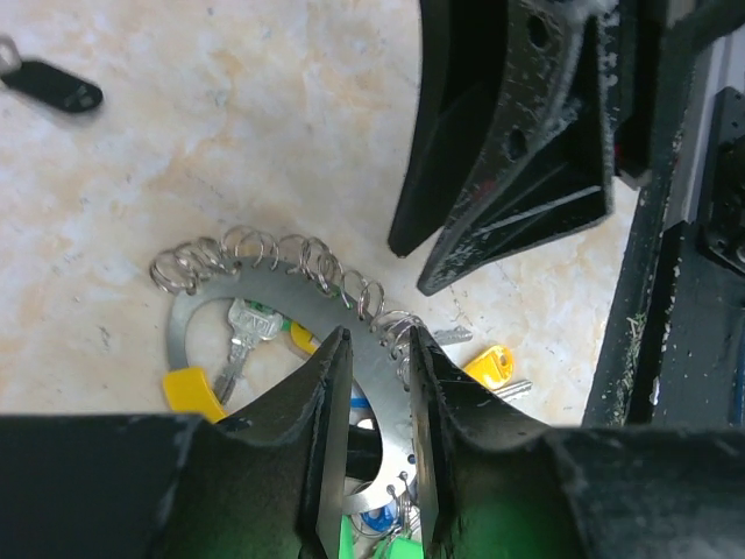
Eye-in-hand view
the small key located at (254, 326) lateral displacement: 5.9cm to the left
fingertips to the yellow-tagged key located at (492, 367): 11.2cm
